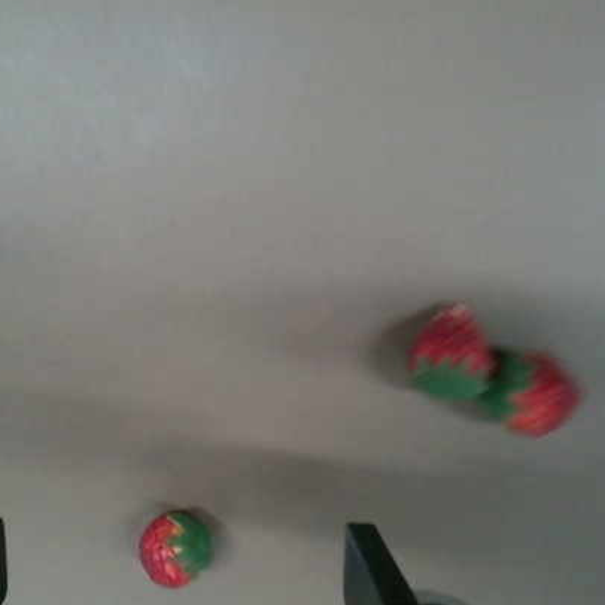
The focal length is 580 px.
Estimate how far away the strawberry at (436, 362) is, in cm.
20.7
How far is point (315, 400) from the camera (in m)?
0.246
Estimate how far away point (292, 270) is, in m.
0.234
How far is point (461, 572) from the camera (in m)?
0.253
